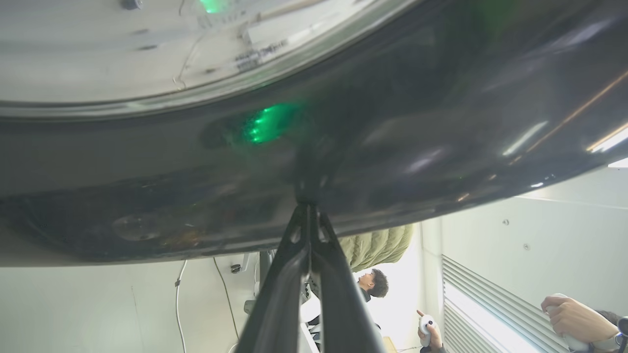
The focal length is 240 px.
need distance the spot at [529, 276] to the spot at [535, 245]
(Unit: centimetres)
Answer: approximately 24.9 centimetres
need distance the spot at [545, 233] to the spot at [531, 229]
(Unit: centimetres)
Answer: approximately 10.2 centimetres
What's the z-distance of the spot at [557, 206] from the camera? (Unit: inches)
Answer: approximately 60.9 inches
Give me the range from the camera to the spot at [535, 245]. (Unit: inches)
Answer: approximately 66.5 inches
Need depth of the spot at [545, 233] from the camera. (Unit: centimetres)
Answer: approximately 161.4 centimetres
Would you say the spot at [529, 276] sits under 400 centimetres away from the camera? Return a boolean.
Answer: true
